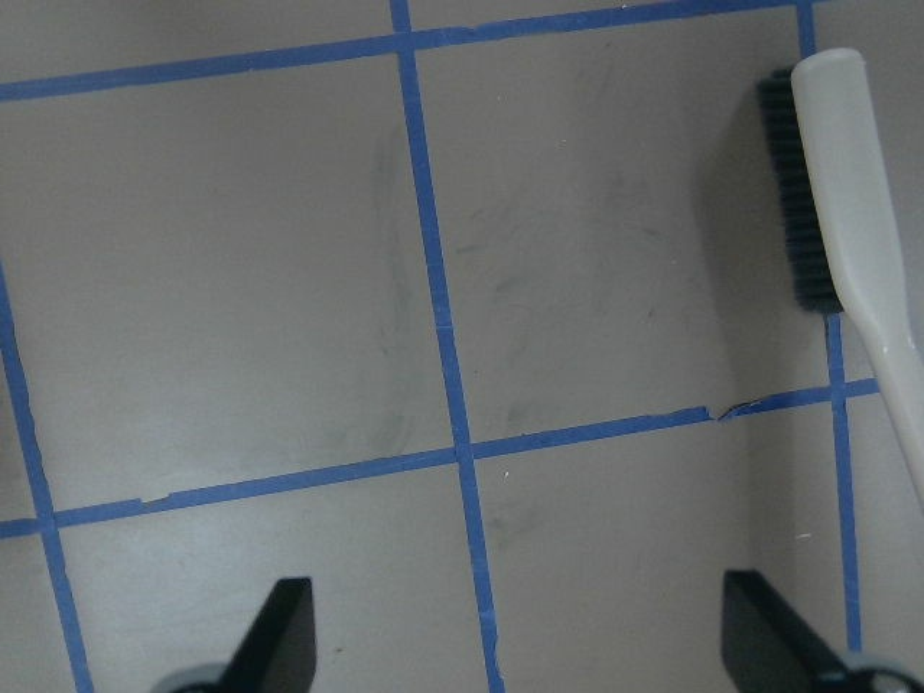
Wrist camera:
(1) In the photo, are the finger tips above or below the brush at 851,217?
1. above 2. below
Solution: 2. below
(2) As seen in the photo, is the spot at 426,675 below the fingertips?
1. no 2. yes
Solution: 2. yes
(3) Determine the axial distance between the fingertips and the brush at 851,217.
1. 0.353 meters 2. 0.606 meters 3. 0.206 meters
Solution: 3. 0.206 meters
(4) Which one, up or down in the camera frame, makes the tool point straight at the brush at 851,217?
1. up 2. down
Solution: 1. up
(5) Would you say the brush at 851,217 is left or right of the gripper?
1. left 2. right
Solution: 2. right
